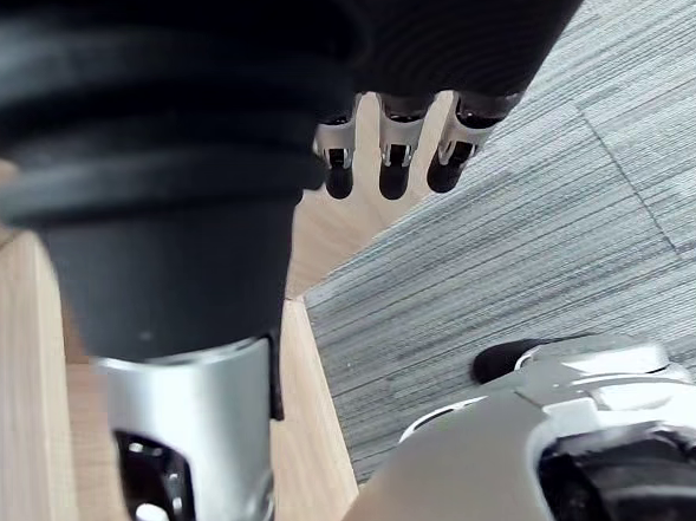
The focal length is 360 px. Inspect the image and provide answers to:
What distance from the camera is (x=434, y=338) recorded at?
0.626m

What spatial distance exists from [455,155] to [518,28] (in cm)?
9.2

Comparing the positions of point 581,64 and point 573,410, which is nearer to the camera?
point 573,410

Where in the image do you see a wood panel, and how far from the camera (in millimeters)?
(11,369), 292 millimeters

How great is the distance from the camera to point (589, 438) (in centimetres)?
10.0

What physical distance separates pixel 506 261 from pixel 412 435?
0.591 meters

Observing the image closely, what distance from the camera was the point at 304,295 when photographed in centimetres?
75.6

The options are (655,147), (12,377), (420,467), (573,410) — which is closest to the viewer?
(420,467)

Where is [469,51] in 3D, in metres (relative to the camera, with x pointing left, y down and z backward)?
(-0.024, -0.041, -0.071)

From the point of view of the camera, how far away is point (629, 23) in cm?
63.5

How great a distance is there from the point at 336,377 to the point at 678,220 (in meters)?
0.606

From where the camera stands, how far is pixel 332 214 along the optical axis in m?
0.548

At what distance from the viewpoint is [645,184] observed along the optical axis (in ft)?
1.834

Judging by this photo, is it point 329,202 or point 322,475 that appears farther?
point 322,475

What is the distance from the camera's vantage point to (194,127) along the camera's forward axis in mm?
45

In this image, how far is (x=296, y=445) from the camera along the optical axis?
61.4cm

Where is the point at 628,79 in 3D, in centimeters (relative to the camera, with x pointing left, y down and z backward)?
(-47.1, -30.4, -60.9)

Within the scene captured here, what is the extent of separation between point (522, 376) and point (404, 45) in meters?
0.149
